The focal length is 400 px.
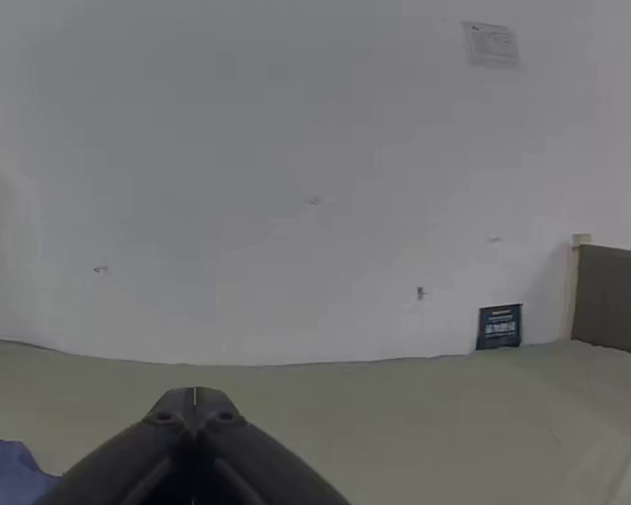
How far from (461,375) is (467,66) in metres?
0.927

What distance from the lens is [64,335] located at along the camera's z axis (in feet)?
3.573

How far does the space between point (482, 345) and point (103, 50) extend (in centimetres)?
154.9

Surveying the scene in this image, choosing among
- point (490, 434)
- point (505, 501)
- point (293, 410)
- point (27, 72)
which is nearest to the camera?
point (505, 501)

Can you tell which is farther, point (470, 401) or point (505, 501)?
point (470, 401)

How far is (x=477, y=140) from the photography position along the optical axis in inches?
47.85

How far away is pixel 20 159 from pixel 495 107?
5.127 feet

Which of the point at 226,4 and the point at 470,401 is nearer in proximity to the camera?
the point at 470,401

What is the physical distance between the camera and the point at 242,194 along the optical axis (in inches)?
44.40

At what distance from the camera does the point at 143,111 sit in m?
1.059

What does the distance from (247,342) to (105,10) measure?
3.779ft

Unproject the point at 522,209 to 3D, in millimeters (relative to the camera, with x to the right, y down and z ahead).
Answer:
(703, -130, 1261)

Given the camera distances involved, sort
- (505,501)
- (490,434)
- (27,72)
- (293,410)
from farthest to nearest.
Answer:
1. (27,72)
2. (293,410)
3. (490,434)
4. (505,501)

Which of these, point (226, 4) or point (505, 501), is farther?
point (226, 4)

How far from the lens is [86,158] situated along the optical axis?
41.19 inches

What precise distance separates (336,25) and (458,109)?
0.460 metres

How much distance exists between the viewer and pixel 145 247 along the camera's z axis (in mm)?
1101

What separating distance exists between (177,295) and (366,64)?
90.3 cm

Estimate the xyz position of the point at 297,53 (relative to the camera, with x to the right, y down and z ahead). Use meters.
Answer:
(-0.028, -0.589, 1.108)

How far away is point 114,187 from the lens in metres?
1.069

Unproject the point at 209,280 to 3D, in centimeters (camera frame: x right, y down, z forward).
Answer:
(-30.6, 8.3, 113.6)

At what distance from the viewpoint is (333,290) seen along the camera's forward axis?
119.2 centimetres

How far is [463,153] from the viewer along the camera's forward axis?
121.3 centimetres
